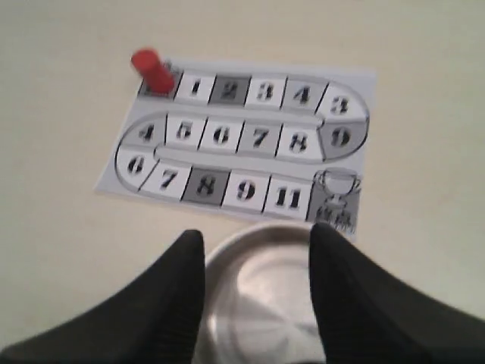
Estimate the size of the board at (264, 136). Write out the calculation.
Physical size ≈ 29.5 cm
Endpoints: (128, 112), (363, 154)
Size in the image = √((363 − 128)² + (154 − 112)²) = 239 px
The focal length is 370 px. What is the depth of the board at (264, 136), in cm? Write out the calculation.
Depth = focal length × physical size ÷ size in the image = 370 × 29.5 ÷ 239 = 45.7 cm
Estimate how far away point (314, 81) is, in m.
0.455
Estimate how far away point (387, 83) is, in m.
0.436
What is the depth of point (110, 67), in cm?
52.6
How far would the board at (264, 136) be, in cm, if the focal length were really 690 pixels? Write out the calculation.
Depth = focal length × physical size ÷ size in the image = 690 × 29.5 ÷ 239 = 85.2 cm
